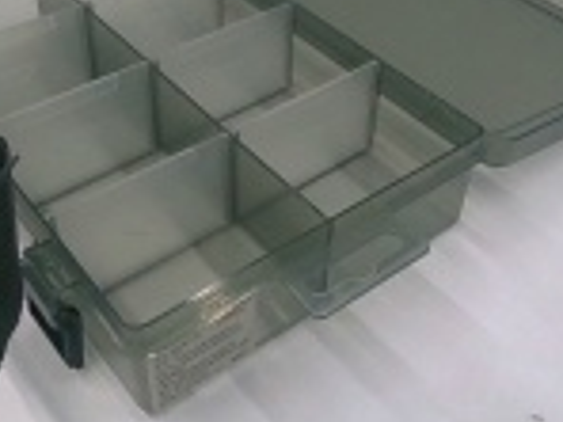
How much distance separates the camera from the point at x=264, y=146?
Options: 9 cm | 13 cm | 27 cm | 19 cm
27 cm
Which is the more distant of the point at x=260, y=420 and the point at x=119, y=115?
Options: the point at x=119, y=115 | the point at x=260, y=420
the point at x=119, y=115
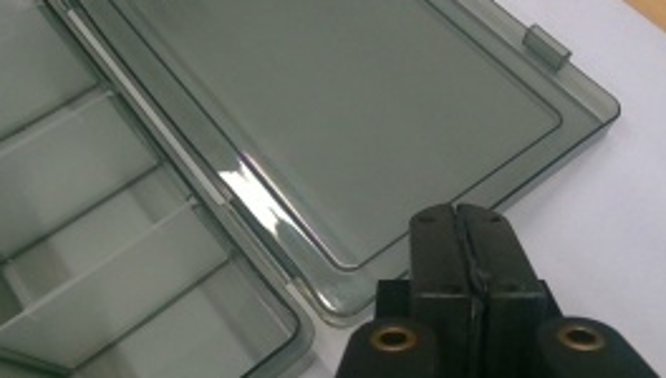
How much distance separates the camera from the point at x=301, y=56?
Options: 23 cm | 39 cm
23 cm
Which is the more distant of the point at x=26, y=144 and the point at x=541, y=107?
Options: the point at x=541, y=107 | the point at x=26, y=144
the point at x=541, y=107
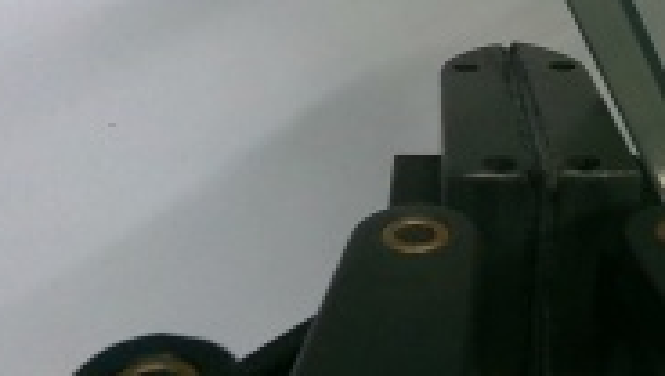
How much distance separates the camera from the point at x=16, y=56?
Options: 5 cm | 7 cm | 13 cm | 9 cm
13 cm
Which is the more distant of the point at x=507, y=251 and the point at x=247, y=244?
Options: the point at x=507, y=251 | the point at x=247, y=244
the point at x=247, y=244
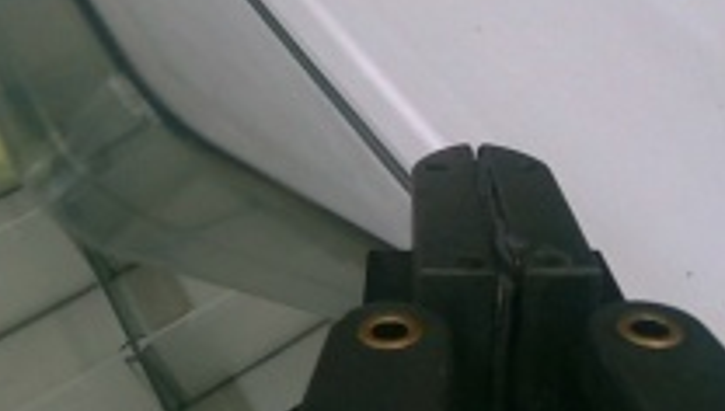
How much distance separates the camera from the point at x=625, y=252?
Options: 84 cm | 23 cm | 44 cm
23 cm
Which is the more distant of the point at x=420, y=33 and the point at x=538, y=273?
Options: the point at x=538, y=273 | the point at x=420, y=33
the point at x=420, y=33
